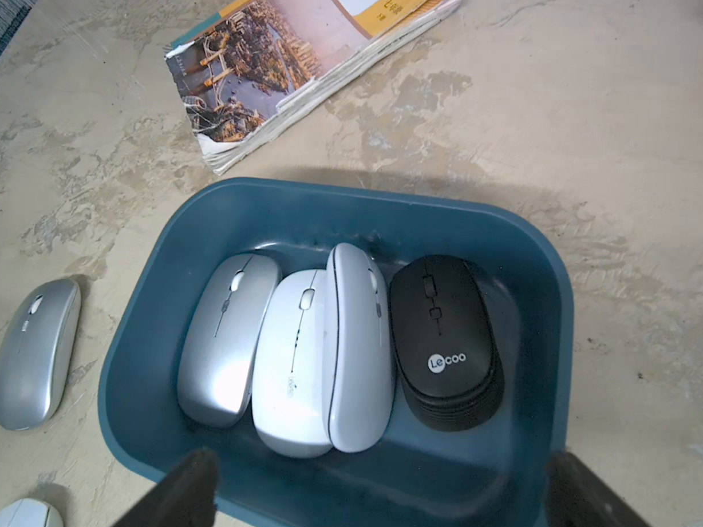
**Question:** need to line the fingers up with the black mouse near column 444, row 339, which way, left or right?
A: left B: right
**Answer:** B

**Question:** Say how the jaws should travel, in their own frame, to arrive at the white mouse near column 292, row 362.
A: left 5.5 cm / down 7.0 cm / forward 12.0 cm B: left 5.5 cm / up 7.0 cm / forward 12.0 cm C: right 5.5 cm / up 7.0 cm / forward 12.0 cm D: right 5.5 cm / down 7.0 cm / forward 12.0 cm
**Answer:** A

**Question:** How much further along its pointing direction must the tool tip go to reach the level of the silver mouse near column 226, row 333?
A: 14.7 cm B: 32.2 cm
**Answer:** A

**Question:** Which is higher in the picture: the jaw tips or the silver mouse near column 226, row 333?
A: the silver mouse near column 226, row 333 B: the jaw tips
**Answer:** A

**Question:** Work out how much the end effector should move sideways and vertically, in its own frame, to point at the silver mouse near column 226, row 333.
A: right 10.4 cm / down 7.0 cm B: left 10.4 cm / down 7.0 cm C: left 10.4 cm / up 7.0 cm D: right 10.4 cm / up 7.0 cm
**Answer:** B

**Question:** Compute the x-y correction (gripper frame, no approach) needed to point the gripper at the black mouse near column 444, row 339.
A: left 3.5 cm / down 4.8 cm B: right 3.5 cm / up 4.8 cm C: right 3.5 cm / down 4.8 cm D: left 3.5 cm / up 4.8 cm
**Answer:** C

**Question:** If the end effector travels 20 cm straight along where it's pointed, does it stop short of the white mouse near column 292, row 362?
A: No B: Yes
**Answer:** A

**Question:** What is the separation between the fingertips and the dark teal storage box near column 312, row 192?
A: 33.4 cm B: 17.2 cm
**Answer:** B

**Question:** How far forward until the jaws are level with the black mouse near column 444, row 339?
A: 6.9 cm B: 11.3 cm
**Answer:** B

